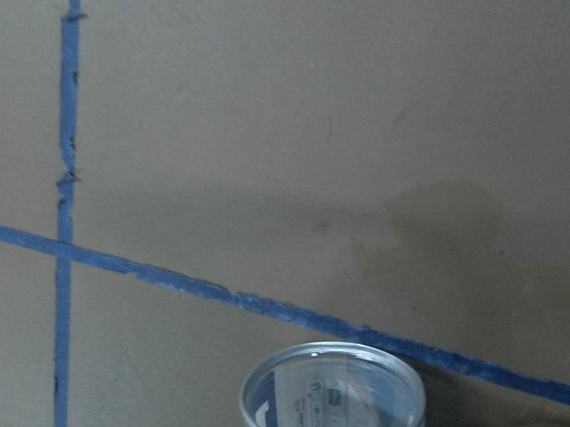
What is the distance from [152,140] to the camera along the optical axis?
0.711 ft

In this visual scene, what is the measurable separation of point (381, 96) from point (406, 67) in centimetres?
1.5

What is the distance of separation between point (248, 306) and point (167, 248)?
0.054m

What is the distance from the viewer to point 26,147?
23.6 cm

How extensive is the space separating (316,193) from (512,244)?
0.088 m

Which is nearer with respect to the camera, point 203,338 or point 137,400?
point 203,338

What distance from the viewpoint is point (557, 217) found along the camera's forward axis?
17.9 cm

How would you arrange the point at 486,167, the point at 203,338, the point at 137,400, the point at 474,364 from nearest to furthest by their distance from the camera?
the point at 486,167
the point at 474,364
the point at 203,338
the point at 137,400

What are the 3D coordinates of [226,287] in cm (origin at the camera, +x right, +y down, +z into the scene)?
(-3.1, 3.9, 22.6)

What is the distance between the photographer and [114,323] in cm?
24.9

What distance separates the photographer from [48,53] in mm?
220

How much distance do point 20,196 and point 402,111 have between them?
21.4cm

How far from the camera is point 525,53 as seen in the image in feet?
0.553

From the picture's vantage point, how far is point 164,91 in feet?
0.686

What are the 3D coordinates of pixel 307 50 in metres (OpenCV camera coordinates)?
(0.010, -0.071, 0.188)

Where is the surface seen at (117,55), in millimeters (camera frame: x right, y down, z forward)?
(-83, -78, 211)

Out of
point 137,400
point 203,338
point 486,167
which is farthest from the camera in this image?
point 137,400

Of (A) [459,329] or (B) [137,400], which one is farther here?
(B) [137,400]

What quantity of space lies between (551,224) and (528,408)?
0.090 metres

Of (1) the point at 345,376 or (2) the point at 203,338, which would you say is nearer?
(1) the point at 345,376

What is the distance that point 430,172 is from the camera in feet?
0.615

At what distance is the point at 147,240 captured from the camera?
23.1cm

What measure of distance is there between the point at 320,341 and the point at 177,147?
12.2 cm
